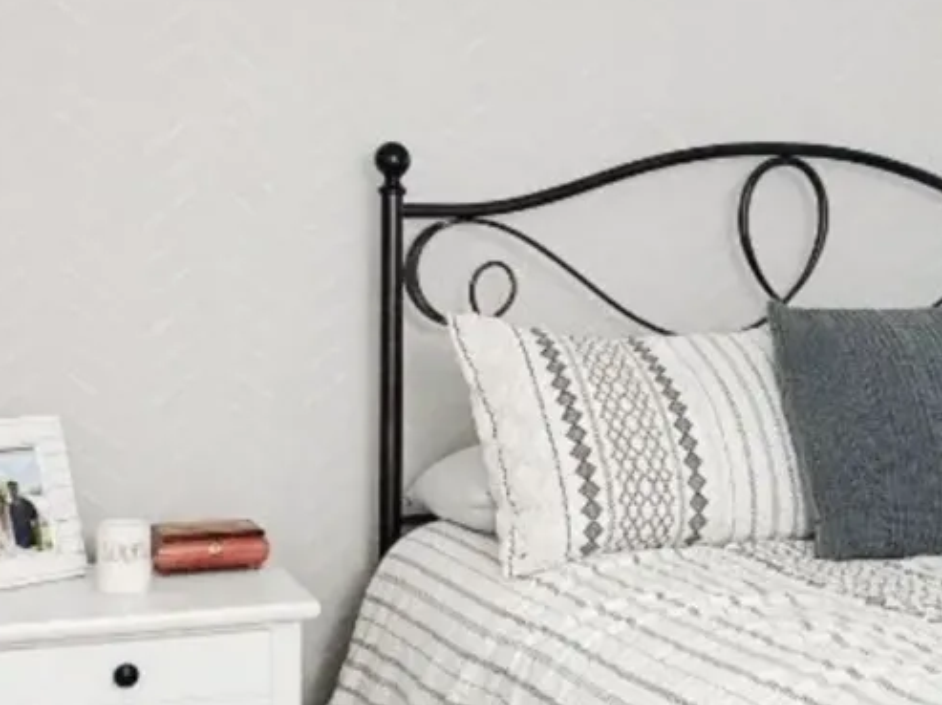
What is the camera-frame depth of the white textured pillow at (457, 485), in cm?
310.2
